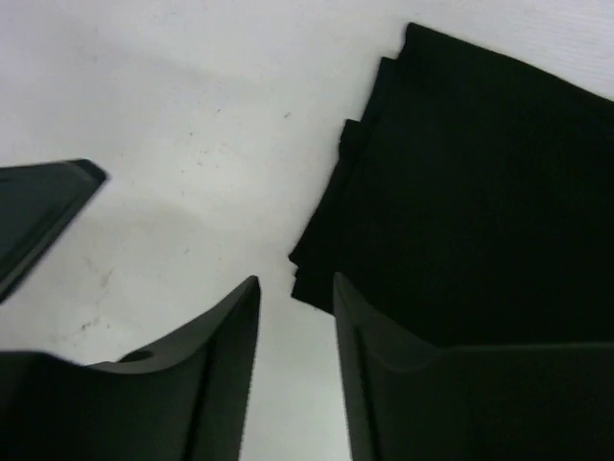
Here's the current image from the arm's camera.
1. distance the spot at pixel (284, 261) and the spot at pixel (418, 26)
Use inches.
Roughly 7.0in in a straight line.
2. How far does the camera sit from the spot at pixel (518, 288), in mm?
The camera is 227mm from the spot at pixel (518, 288).
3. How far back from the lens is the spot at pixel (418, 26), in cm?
I'd say 23.8cm.
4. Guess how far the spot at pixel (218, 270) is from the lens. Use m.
About 0.287m.
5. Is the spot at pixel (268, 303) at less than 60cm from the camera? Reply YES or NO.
YES
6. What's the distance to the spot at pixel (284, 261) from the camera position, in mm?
About 272mm.
